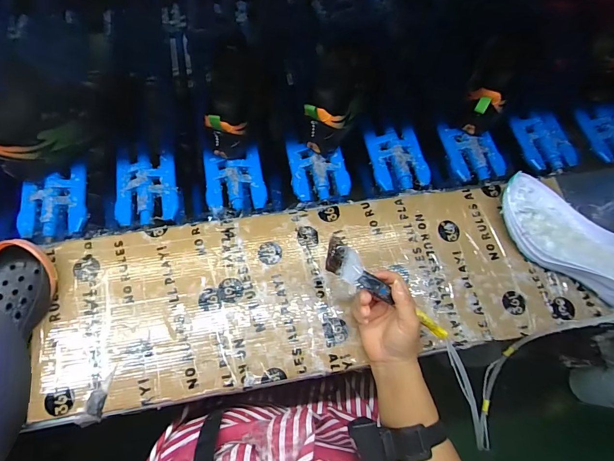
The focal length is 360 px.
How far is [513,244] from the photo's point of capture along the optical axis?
0.545 metres

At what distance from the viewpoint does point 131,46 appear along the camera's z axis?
2.392 feet

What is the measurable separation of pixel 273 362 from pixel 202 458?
0.447 ft

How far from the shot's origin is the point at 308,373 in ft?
1.460

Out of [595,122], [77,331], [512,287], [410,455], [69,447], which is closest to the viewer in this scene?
[410,455]

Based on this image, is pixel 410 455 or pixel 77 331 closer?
pixel 410 455

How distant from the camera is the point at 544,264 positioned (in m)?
0.543

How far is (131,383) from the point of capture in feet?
1.374

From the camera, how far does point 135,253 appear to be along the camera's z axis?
1.594 ft

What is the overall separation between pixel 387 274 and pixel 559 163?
1.525 ft

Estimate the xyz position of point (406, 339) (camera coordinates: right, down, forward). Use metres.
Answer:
(0.114, 0.127, 0.406)

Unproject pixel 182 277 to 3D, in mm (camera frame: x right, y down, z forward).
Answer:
(-170, 66, 477)

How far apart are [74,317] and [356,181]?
2.082ft

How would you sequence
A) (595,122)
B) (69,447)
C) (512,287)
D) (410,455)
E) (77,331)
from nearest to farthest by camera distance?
(410,455), (77,331), (512,287), (595,122), (69,447)

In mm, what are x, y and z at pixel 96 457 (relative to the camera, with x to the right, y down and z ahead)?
(-617, 666, 976)

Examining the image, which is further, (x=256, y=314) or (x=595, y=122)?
(x=595, y=122)

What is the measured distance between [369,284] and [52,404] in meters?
0.403

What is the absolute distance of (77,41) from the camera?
701mm

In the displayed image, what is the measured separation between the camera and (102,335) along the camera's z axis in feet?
1.443

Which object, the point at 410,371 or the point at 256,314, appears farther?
the point at 256,314

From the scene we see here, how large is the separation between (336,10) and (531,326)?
0.697 m

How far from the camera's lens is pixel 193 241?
500 millimetres

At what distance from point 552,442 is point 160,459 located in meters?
1.039
